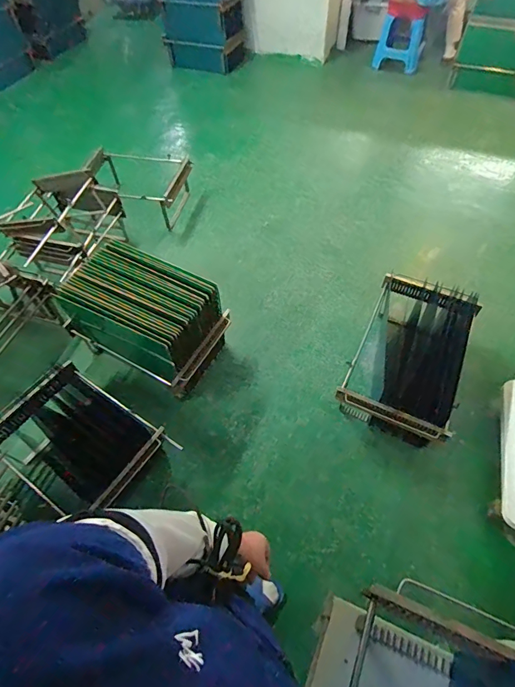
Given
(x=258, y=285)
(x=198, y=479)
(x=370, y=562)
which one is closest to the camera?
(x=370, y=562)

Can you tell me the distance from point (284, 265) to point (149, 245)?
903 mm

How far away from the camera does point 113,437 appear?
6.089 feet

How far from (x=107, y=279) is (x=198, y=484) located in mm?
982

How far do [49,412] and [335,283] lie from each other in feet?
5.156

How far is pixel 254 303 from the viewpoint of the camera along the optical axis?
2177 mm

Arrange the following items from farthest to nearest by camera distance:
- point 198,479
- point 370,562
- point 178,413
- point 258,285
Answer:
1. point 258,285
2. point 178,413
3. point 198,479
4. point 370,562

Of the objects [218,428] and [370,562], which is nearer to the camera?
[370,562]

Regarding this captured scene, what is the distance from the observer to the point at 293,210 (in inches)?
105.29

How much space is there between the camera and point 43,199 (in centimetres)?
230.7

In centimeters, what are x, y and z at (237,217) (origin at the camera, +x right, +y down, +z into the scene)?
(-13.0, -82.6, 260.6)

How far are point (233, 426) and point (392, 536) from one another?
75.9 centimetres

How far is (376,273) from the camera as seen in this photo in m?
2.285

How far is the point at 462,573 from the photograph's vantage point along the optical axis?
4.649ft

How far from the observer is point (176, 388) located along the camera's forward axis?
1660 millimetres

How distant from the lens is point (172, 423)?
69.67 inches

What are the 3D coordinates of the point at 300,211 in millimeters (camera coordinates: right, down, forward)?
(290, -886, 2665)

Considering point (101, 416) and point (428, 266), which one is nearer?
point (101, 416)

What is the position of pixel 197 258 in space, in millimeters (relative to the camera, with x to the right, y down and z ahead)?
(-362, -517, 2395)

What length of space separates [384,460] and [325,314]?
80.9cm

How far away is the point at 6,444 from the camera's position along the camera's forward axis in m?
1.594

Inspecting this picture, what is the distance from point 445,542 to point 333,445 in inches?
20.95

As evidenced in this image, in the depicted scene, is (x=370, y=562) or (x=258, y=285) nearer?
(x=370, y=562)
